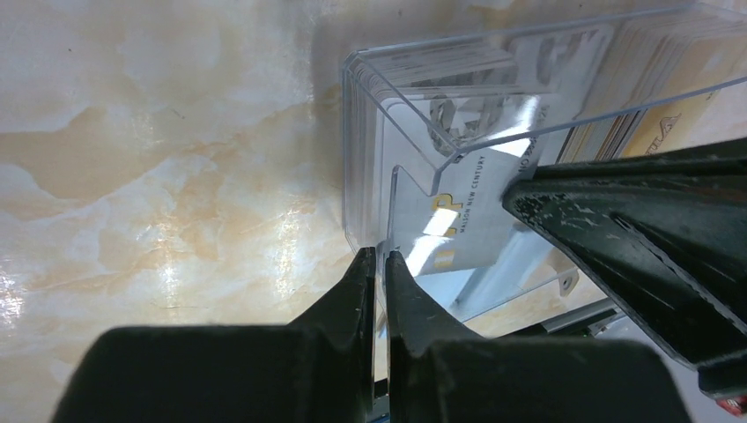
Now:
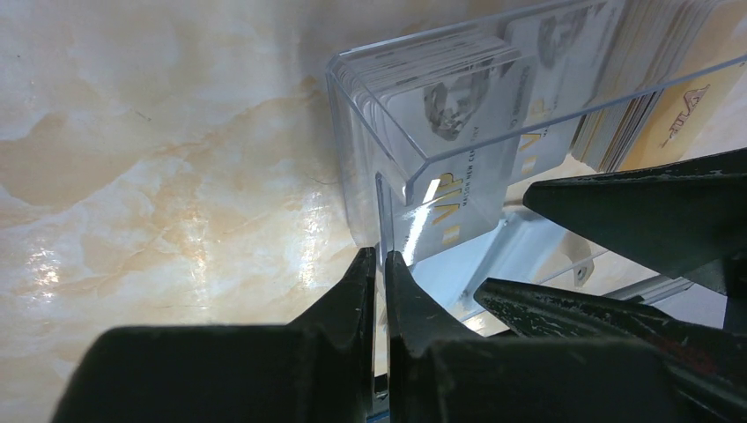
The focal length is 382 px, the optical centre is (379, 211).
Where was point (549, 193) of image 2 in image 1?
moved
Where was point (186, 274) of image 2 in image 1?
[196, 274]
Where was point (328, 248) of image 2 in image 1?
[334, 251]
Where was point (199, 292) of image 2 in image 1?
[206, 292]
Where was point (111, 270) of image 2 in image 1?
[124, 268]
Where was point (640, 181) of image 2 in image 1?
moved
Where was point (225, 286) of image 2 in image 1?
[231, 287]
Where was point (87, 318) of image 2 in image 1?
[93, 317]
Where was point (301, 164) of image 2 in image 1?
[319, 167]
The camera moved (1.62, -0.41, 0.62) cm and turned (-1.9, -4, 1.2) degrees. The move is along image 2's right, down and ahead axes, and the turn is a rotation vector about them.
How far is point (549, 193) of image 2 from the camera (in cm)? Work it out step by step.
Same point in image 1: it moved, so can't triangulate
Depth ≈ 14.3 cm
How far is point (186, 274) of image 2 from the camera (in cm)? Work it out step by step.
Same point in image 1: (196, 274)
Lens distortion: small
Without the rotation = (196, 274) rotated by (1.9, 4, -1.2) degrees = (230, 263)
Parallax in x = 230 - 186 = 44 px
Pixels from centre = 230 - 379 = -149 px
Depth = (focal length * move right - pixels from centre * move ahead) / parallax = (382 * 1.62 - (-149) * 0.62) / 44 = (618.84 - (-92.38)) / 44 = 711.22 / 44 = 16.2 cm
